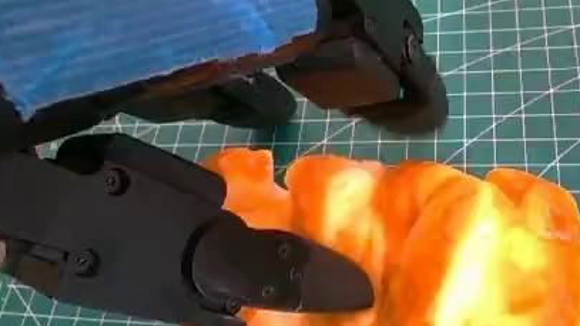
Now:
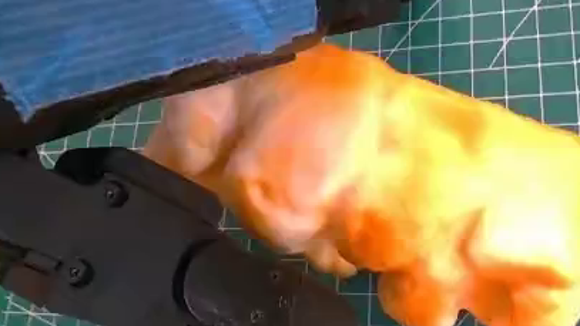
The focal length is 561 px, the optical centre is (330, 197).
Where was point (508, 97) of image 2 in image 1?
hidden
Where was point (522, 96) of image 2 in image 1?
hidden
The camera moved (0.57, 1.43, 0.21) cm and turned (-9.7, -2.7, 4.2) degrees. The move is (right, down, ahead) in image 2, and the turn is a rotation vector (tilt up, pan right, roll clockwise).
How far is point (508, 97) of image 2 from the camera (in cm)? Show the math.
Match in image 1: hidden, so can't triangulate
Depth ≈ 15.5 cm
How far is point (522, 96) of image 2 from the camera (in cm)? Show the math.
Match in image 1: hidden, so can't triangulate
Depth ≈ 15.4 cm
